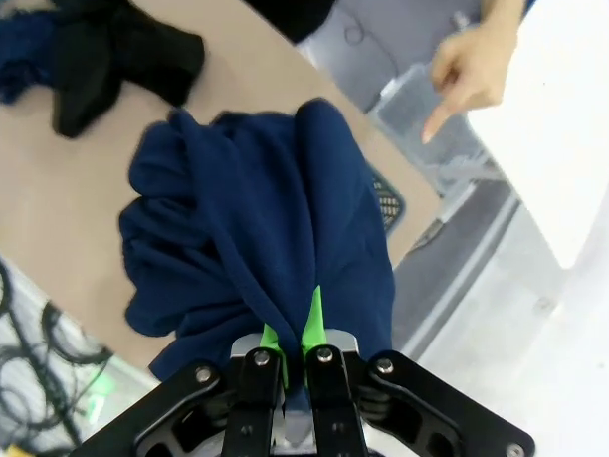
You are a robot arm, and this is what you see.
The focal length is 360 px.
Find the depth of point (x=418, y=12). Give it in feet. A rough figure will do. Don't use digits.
Five feet
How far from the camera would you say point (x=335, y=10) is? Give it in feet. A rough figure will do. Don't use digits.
Five feet
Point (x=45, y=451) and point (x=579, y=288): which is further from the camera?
Point (x=579, y=288)
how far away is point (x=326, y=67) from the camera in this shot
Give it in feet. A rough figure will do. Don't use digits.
Five feet
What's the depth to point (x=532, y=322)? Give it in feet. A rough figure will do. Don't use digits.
Four feet
